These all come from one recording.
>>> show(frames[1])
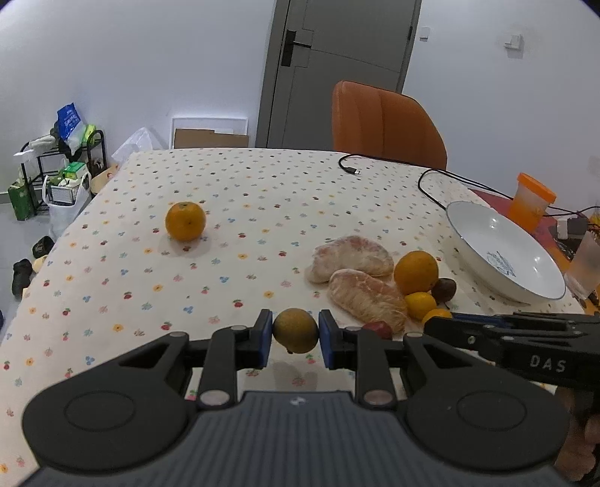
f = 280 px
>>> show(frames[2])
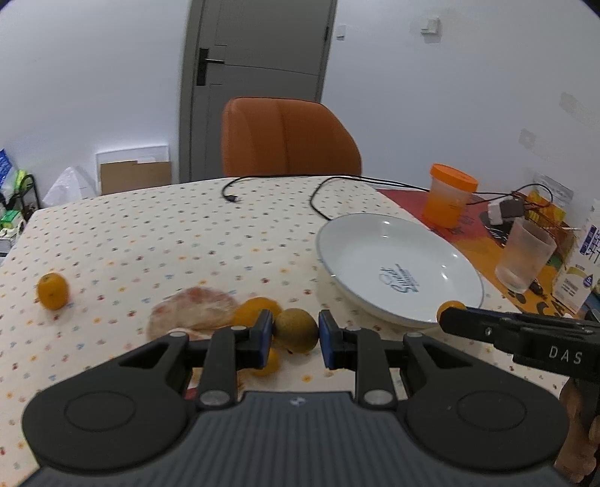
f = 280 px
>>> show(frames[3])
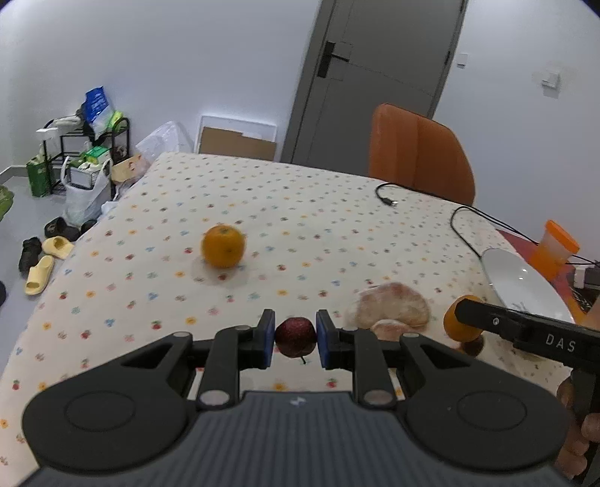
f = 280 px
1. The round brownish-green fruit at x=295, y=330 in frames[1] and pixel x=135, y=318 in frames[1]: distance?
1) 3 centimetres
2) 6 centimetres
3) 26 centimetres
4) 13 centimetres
4
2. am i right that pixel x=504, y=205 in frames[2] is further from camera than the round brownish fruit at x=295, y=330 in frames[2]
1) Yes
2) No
1
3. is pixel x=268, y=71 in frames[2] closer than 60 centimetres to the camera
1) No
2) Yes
1
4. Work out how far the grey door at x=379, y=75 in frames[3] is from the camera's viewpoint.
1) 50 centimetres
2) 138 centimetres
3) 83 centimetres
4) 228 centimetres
2
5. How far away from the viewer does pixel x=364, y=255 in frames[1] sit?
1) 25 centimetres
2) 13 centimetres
1
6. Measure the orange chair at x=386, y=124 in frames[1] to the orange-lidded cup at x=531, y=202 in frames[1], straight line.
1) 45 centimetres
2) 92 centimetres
1
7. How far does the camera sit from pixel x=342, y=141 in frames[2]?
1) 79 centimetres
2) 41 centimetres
1
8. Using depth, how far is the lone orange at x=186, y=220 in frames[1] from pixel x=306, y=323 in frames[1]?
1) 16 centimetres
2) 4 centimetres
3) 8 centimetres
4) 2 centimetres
1
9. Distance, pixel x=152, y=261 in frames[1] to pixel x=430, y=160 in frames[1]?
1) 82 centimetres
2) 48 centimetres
1
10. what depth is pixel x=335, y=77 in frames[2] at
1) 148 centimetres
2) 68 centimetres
1
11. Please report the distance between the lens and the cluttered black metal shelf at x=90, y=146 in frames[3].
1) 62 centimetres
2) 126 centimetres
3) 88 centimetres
2
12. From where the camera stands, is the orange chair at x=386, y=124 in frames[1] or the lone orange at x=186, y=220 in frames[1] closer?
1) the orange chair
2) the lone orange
2
